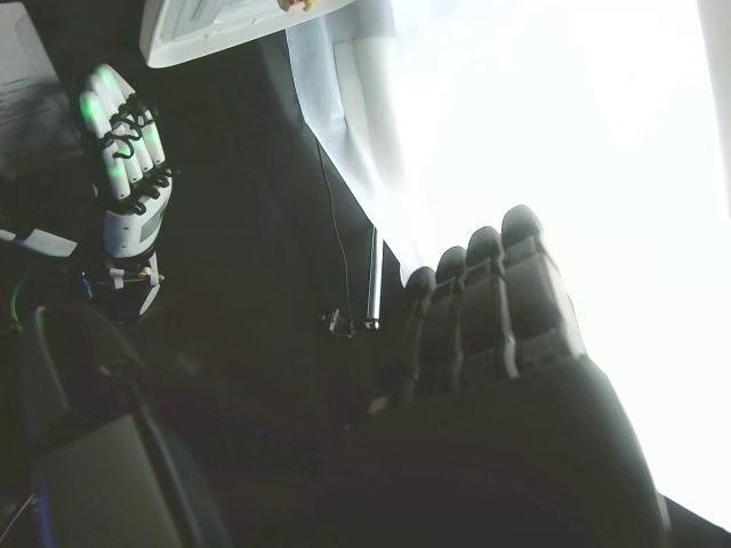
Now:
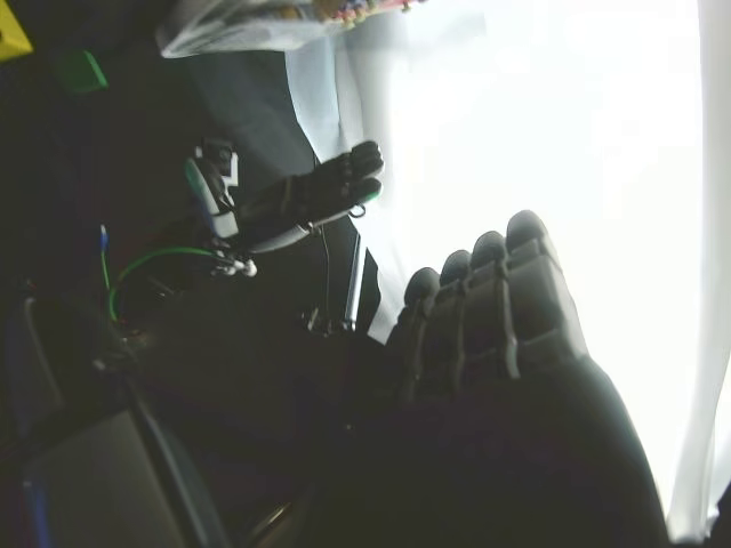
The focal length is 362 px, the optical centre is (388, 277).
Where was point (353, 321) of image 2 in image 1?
[376, 320]
